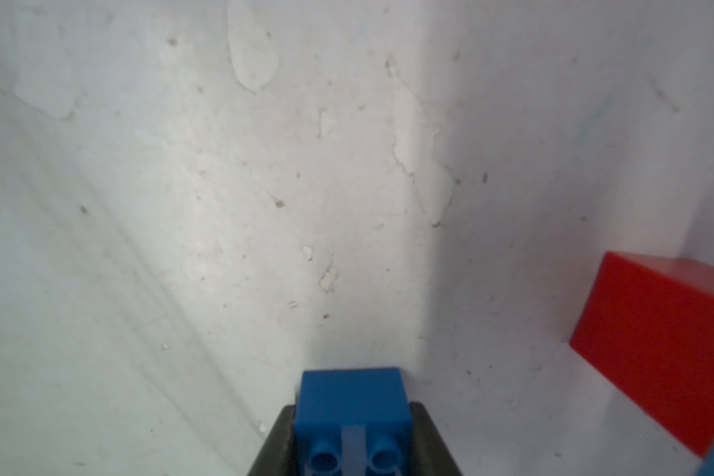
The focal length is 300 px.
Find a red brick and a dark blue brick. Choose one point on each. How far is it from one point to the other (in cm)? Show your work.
Red brick: pixel (674, 332), depth: about 7.2 cm
Dark blue brick: pixel (354, 391), depth: about 8.8 cm
Gap across the image: about 8.0 cm
Depth gap = 8.8 - 7.2 = 1.6 cm
Straight-line distance = sqrt(gap across the image^2 + depth gap^2) = sqrt(8.0^2 + 1.6^2) = 8.2 cm
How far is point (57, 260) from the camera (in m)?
0.081
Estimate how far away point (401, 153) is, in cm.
7.7
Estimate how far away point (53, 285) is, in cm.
8.3
